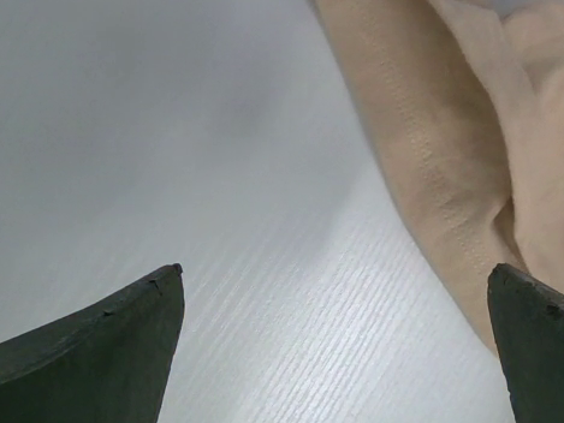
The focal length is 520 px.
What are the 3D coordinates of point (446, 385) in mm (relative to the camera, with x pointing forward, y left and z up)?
(228, -75, -79)

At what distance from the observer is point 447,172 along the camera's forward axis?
21.5cm

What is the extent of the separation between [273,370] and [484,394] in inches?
3.98

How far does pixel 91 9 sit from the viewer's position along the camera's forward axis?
18.8 cm

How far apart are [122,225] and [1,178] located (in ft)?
0.139

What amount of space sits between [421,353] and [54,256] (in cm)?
15.4

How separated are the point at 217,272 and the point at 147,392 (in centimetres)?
8.5

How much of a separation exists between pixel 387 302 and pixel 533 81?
0.378 ft

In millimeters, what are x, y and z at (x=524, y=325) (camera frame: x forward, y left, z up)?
(114, -56, -26)

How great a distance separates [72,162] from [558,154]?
0.201 metres

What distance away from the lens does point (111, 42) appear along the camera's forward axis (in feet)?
0.624

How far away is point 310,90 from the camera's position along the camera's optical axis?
0.663 feet

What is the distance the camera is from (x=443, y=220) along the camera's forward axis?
217mm

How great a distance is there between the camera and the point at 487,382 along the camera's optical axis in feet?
0.760

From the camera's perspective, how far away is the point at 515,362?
0.122 metres

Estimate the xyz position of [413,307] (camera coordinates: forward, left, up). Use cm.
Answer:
(22.1, -5.8, -4.2)

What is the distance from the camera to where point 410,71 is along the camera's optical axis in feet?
0.679

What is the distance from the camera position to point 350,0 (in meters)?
0.199

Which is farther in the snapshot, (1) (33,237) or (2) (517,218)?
(2) (517,218)

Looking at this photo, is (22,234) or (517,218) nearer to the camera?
(22,234)
